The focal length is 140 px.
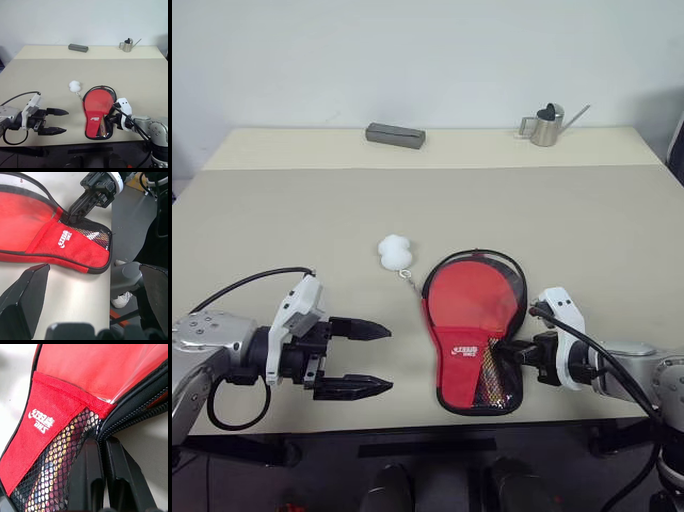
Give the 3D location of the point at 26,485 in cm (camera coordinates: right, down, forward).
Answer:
(-4.8, 4.9, 11.7)

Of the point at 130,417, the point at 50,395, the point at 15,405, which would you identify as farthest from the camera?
the point at 15,405

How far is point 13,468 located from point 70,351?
123 millimetres

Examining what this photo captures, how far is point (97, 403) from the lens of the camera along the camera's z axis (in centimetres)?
9.3

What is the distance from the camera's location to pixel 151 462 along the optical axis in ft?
0.318

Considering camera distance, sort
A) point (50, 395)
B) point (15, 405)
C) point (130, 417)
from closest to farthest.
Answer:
point (130, 417) → point (50, 395) → point (15, 405)

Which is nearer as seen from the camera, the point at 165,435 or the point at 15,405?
the point at 165,435

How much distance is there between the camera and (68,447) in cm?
10.2

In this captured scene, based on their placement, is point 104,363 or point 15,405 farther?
point 15,405

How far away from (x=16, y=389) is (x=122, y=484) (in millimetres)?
193

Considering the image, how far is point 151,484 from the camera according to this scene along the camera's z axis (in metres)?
0.095

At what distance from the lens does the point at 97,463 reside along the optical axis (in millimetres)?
65

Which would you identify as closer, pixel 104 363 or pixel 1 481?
pixel 104 363

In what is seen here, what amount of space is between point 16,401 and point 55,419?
0.111m

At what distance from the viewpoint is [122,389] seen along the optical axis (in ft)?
0.282

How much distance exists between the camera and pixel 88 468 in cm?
6.3

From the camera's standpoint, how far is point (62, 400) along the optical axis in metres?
0.111

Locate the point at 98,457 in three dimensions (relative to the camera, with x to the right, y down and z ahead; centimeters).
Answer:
(0.7, 1.4, 6.8)

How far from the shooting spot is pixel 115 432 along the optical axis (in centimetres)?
8.3

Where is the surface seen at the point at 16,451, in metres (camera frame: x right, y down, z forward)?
(-0.065, 0.023, 0.135)

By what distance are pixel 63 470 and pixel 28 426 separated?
0.063 m

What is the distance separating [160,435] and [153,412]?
0.096 ft

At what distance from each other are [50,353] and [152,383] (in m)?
0.116
